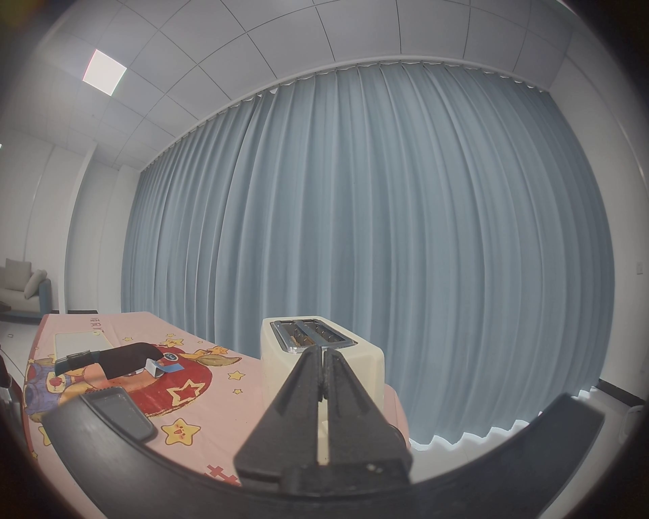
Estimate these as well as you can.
The spot at x=324, y=341 is it farther from camera than the spot at x=462, y=161?
No.
Quick one: how much further out is the spot at x=294, y=130 than the spot at x=203, y=378, in centimetres? Tell me briefly.
80.6 centimetres farther.
What depth would a depth sensor at the camera report for the spot at x=342, y=159, in centimetres? Answer in a sentence.
I'd estimate 96.0 centimetres.
Estimate the camera's range to the spot at x=468, y=266. (Unit: centimetres) Answer in a sentence.
The spot at x=468, y=266 sits about 70.2 centimetres away.
